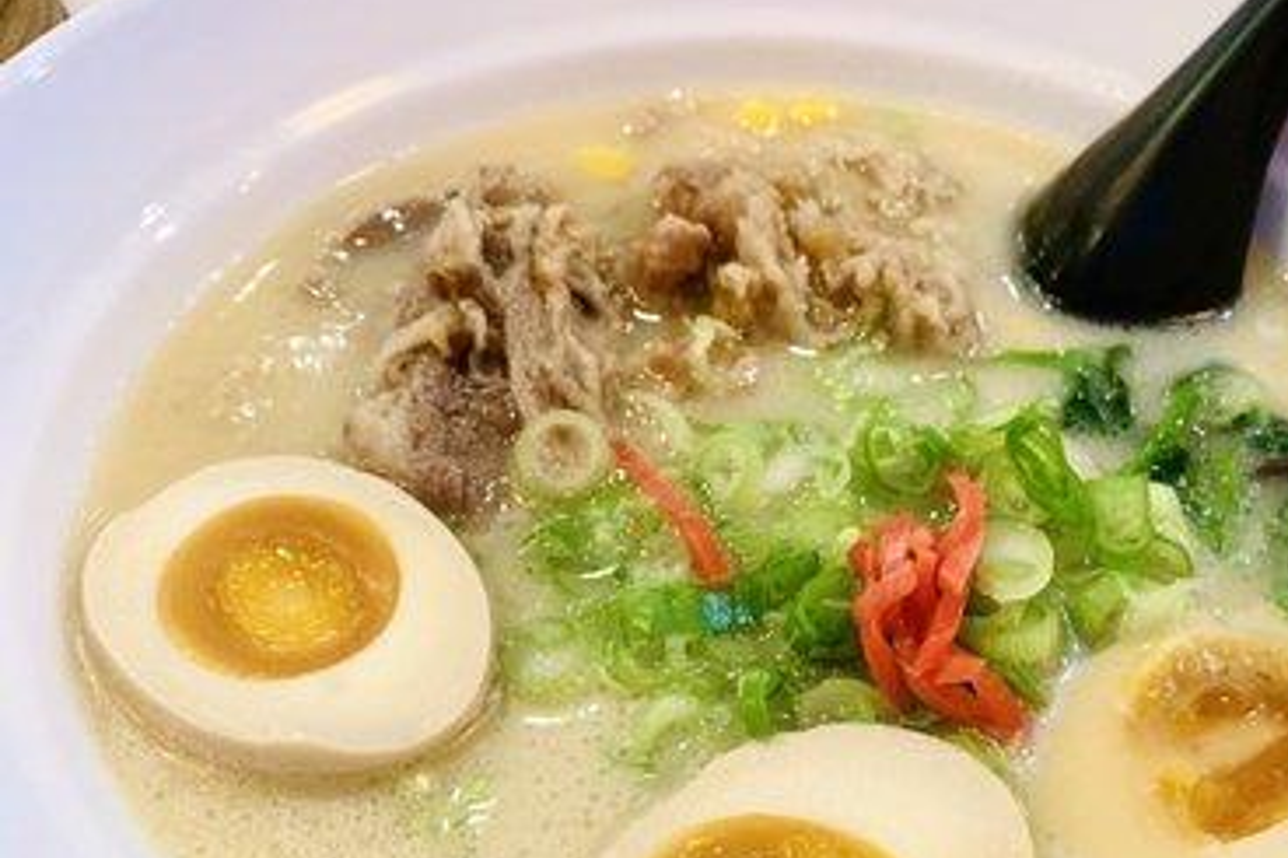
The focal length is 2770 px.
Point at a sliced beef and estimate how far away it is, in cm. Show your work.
Pixel: (488, 341)
Opposite edges: (411, 492), (561, 204)
Span in the image = sqrt((561 - 411)**2 + (492 - 204)**2) = 325 px
Real span ~ 4.0 cm
Depth = focal length * real span / span in the image = 2770 * 4.0 / 325 = 34.1 cm
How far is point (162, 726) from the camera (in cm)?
30.1
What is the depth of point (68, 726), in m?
0.299
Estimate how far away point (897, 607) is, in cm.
30.8
